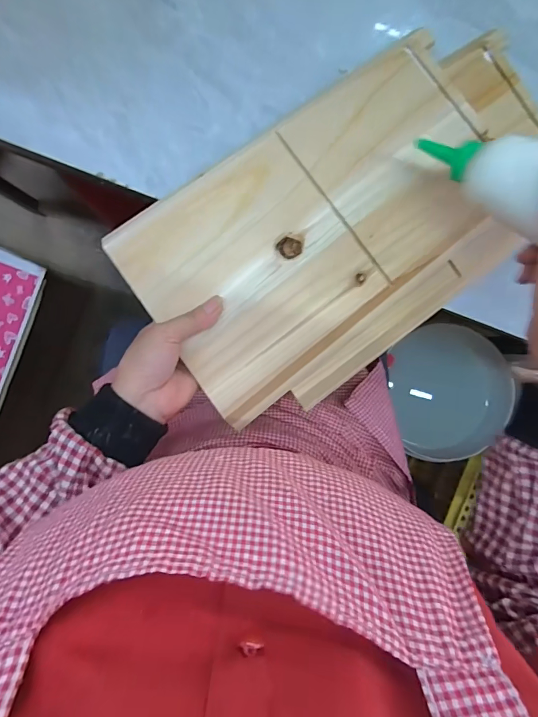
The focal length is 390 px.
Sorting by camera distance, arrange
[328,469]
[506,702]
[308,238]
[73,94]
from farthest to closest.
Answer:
[73,94] → [308,238] → [328,469] → [506,702]

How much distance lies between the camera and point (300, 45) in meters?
0.410

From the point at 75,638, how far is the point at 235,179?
36.5 cm

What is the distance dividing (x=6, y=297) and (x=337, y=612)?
747 millimetres

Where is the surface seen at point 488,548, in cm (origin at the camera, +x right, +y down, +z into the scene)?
(16.7, 14.5, 29.9)

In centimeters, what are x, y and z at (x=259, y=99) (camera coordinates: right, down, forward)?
(-1.0, -27.1, 41.2)

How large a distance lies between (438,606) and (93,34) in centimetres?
57.0

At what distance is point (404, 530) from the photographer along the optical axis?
0.707 feet

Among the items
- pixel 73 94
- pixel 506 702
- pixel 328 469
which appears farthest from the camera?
pixel 73 94

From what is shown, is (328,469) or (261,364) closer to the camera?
(328,469)

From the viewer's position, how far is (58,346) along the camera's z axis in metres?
1.043

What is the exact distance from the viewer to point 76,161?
0.408 meters

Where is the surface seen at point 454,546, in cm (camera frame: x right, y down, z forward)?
(10.2, 10.3, 21.6)

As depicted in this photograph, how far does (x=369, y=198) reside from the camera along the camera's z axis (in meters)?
0.373

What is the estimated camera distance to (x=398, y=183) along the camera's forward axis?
0.372m

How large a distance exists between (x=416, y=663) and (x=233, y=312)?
28.9cm

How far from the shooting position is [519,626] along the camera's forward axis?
263mm

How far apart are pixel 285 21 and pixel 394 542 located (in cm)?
49.4

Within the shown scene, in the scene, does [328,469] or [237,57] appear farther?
[237,57]

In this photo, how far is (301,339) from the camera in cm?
37.7

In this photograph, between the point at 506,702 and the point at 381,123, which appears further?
the point at 381,123

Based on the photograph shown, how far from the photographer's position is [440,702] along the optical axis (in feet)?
0.485

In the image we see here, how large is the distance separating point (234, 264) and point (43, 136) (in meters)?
0.248
